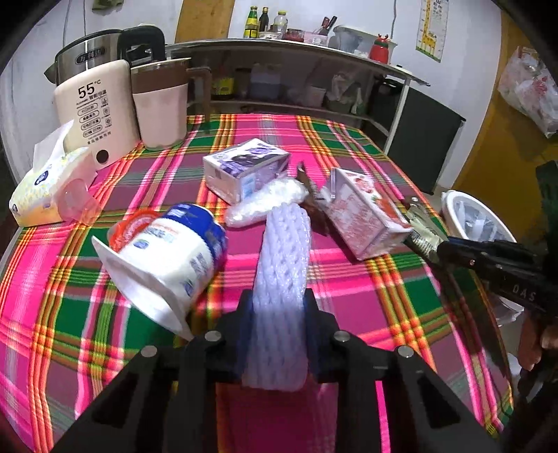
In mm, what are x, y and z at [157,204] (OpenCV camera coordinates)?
(-115, -34, 184)

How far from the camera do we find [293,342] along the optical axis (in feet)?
0.301

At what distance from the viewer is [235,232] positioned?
170 millimetres

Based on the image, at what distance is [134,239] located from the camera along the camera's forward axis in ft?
0.317

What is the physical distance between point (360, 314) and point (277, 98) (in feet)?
3.731

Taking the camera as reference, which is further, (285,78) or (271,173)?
(285,78)

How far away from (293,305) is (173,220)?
0.256ft

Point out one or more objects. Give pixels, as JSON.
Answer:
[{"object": "lilac foam net sleeve", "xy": [284, 251]}]

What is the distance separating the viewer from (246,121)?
1.134 ft

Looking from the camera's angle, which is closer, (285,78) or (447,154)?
(285,78)

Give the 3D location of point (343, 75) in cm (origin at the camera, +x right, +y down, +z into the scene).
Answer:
(31.6, -77.0, 74.9)

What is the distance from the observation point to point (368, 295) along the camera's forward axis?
5.58 inches

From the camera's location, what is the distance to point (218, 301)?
129 millimetres

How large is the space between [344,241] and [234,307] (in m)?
0.104

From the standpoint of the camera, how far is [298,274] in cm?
11.5

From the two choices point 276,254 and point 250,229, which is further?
point 250,229

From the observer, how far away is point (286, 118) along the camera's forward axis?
14.38 inches

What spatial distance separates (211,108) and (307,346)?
1.275m
